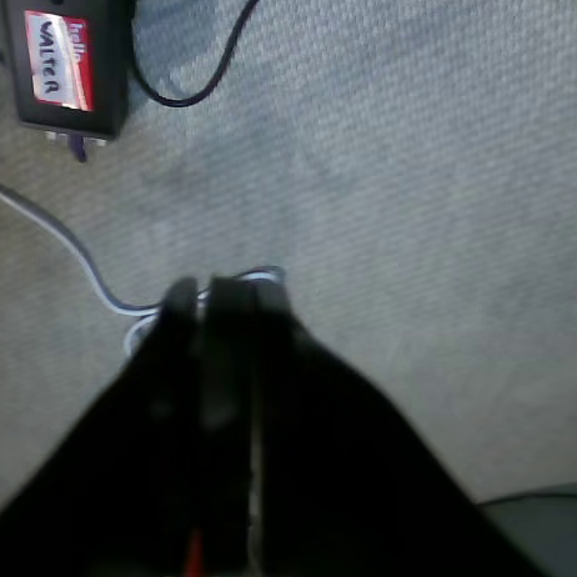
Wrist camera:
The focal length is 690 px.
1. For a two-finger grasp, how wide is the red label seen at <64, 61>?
I'd say 0.054 meters.
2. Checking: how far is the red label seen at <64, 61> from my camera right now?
0.563 meters from the camera.
